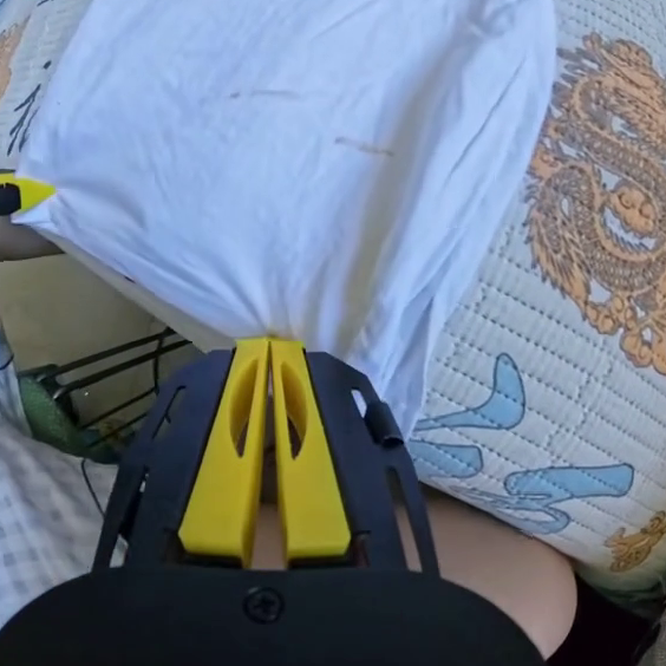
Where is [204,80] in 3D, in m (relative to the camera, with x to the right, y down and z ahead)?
(-0.056, -0.124, 0.126)

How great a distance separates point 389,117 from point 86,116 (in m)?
0.17

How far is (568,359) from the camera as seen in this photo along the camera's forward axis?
0.12m

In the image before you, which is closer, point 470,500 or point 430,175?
point 430,175

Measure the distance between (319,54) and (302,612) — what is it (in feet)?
0.60

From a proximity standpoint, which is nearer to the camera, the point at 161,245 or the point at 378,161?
the point at 378,161

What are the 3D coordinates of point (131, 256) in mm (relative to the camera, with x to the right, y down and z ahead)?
(-108, -43, 156)

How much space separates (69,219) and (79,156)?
40mm

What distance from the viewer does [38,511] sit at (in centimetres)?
13.8

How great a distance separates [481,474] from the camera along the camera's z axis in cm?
14.4

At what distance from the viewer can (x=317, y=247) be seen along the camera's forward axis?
0.450 ft

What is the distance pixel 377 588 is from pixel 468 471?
11.9 cm

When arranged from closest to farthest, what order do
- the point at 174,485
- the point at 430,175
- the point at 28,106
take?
1. the point at 174,485
2. the point at 430,175
3. the point at 28,106

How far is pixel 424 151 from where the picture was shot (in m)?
0.12

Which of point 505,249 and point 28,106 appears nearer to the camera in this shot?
point 505,249

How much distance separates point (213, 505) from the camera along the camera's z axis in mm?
60

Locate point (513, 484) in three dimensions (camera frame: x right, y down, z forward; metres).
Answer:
(0.089, 0.070, 0.139)

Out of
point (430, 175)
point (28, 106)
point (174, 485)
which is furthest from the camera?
point (28, 106)

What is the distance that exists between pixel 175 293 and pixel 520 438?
0.18 metres

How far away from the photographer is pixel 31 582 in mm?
101

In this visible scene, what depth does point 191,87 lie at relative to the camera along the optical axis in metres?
0.13

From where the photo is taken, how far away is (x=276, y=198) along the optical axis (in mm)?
135
